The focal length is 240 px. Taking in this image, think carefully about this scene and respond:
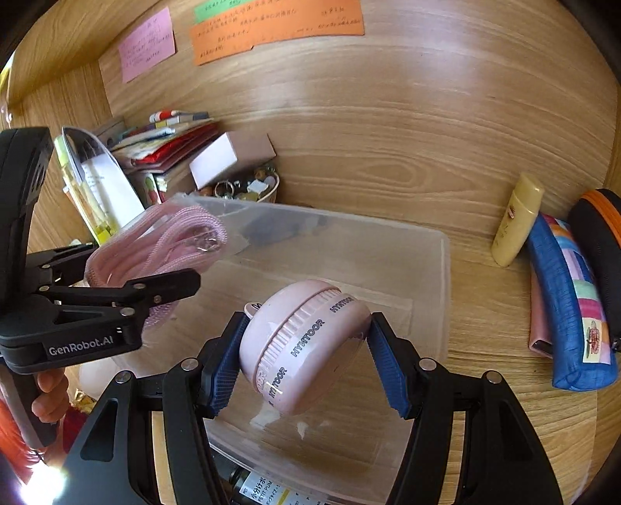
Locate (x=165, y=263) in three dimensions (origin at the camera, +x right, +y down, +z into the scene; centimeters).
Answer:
(-9.5, 0.4, 14.1)

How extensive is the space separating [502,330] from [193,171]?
353 mm

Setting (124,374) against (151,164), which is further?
(151,164)

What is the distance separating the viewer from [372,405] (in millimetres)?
136

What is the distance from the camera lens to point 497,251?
200 mm

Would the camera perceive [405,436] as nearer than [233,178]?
Yes

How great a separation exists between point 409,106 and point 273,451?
30.4cm

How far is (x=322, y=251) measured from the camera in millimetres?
195

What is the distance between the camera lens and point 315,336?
3.20 inches

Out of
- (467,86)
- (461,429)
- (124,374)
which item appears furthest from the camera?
(467,86)

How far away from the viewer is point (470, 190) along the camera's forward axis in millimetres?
209

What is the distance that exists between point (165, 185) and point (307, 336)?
23.4 centimetres

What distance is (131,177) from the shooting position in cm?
22.1

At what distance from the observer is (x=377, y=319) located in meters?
0.104

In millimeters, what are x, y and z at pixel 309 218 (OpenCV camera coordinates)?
(2, -29, 175)

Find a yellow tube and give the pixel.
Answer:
[516, 220]

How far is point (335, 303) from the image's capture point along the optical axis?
0.093 meters

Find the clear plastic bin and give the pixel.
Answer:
(443,272)

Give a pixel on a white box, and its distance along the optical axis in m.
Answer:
[233,155], 0.207 m

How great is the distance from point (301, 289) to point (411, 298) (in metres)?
0.133

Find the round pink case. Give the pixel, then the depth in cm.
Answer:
(303, 346), 8.0 cm
